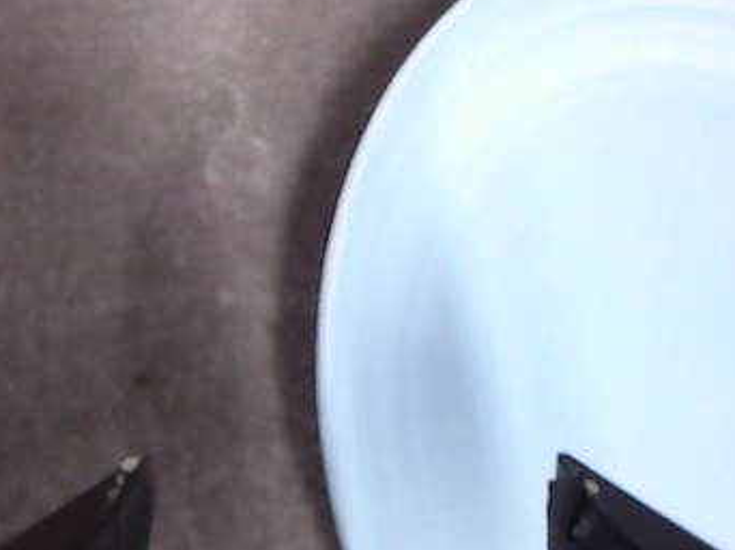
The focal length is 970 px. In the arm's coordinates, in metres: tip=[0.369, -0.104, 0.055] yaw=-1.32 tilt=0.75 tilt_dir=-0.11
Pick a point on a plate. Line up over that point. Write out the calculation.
Plate: at (678, 293)
Where the gripper would land: (266, 528)
Error right in the picture ≈ 0.091 m
Error up in the picture ≈ 0.052 m
Picture right, in the arm's axes = (cos(yaw), sin(yaw)) = (cos(-1.32), sin(-1.32)) = (0.248, -0.969)
Picture up, in the arm's axes = (-sin(yaw), cos(yaw)) = (0.969, 0.248)
Move = error right × picture right + error up × picture up = 0.091 × (0.248, -0.969) + 0.052 × (0.969, 0.248) = (0.073, -0.075) m
Target = tip + move = (0.369, -0.104) + (0.073, -0.075) = (0.442, -0.179) m
Distance to move = √(0.073² + (-0.075)²) = 0.105 m
Lined up before moving (within 0.02 m)? 0.105 ≥ 0.02, so no
